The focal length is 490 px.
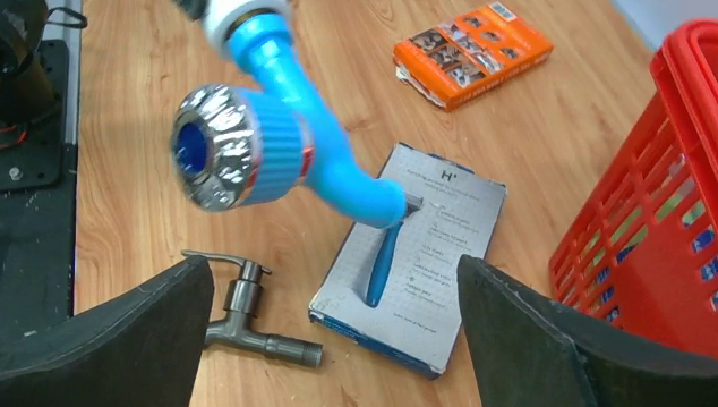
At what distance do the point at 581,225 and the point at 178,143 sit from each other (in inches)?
13.21

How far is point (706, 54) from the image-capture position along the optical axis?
0.280m

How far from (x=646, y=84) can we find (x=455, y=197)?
0.350 metres

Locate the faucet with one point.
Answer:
(323, 164)

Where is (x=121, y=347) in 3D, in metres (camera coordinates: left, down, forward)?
(0.044, 0.027, 0.087)

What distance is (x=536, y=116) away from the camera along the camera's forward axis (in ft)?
1.859

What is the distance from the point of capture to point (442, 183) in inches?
17.96

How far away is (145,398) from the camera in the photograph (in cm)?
9.8

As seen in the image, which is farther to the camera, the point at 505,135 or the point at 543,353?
the point at 505,135

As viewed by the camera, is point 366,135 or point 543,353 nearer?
point 543,353

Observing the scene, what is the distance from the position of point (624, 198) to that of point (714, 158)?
0.337ft

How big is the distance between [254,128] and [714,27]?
0.272 m

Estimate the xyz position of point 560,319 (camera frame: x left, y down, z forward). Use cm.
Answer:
(-3.9, 2.2, 9.5)

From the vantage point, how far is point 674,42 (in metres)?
0.268

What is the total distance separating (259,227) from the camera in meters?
0.445

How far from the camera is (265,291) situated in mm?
412

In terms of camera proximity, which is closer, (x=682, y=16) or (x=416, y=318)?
(x=416, y=318)

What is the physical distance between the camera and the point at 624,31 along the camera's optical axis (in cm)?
67.5
